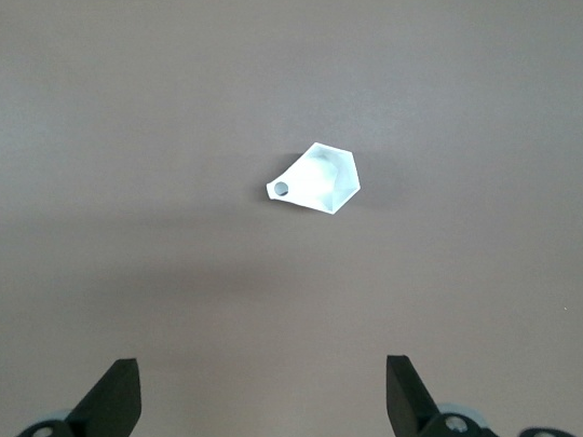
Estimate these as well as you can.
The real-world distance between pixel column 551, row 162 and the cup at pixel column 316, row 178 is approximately 0.341 m.
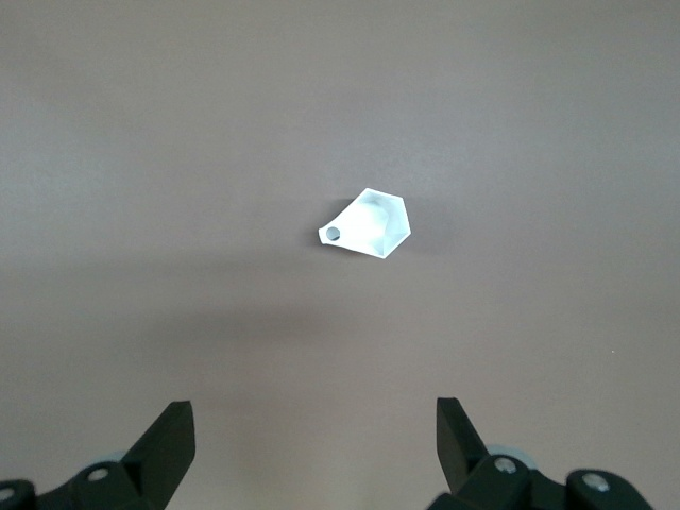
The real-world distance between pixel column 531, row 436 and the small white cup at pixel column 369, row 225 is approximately 0.423 m.
